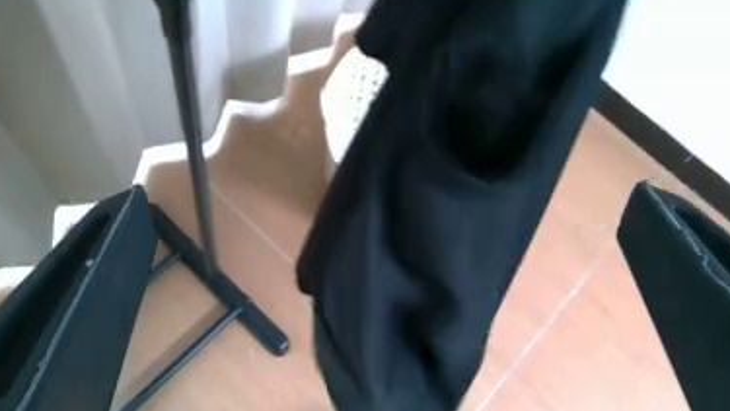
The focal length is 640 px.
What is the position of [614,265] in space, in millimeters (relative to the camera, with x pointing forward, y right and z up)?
(1450, 563, -136)

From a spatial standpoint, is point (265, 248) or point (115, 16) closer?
point (115, 16)

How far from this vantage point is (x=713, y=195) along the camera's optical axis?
155.2 cm

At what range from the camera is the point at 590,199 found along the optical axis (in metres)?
1.525

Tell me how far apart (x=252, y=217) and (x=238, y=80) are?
0.292 metres

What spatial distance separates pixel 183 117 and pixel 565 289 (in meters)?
0.981

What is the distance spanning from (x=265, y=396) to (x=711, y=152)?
1.151m

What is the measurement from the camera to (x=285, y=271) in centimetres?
131.9

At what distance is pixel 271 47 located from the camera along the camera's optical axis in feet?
4.248

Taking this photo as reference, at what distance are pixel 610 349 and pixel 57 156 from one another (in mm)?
1147

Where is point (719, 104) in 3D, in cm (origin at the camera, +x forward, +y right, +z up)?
(142.2, 77.5, 22.1)

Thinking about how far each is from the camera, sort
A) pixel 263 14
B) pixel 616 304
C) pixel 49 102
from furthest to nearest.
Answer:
pixel 616 304 → pixel 263 14 → pixel 49 102

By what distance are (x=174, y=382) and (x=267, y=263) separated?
299mm

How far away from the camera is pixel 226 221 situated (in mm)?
1357

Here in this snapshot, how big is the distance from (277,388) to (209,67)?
0.624 m

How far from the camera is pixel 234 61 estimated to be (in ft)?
4.276

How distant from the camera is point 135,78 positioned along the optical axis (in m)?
1.126

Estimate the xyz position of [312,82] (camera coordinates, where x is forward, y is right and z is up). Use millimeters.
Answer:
(1561, -125, 297)

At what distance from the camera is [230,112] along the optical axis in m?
1.462

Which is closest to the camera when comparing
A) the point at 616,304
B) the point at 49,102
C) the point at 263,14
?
the point at 49,102

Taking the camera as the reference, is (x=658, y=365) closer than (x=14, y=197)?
No

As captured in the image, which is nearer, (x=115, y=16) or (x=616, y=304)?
(x=115, y=16)

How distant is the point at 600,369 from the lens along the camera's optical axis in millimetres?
1329
